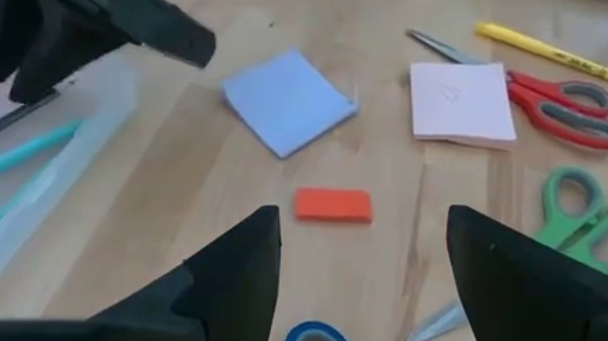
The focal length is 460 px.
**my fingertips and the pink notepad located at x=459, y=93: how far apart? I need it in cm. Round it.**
The gap is 27 cm.

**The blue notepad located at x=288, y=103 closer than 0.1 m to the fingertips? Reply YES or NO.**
NO

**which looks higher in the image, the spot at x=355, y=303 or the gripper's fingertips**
The gripper's fingertips are higher in the image.

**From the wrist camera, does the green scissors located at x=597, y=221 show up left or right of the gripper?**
I'm going with right.

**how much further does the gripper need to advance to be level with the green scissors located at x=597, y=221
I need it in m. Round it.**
I'd say 0.17 m.

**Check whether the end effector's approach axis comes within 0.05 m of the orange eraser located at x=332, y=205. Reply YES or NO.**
NO

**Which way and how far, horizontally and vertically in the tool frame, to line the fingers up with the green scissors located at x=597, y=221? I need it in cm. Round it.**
It's 17 cm to the right and 9 cm down.

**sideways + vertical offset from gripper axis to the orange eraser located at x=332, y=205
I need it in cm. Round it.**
Aligning the claw with the orange eraser located at x=332, y=205 in the tool frame takes 1 cm to the left and 8 cm down.

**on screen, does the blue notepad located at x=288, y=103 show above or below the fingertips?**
In the picture, the blue notepad located at x=288, y=103 is above the fingertips.

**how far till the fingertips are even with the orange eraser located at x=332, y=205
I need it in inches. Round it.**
7 in ahead.

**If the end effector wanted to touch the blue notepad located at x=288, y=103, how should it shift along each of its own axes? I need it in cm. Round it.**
Using the gripper's own axes, the move from the fingertips to the blue notepad located at x=288, y=103 is 4 cm to the left, 3 cm down and 24 cm forward.

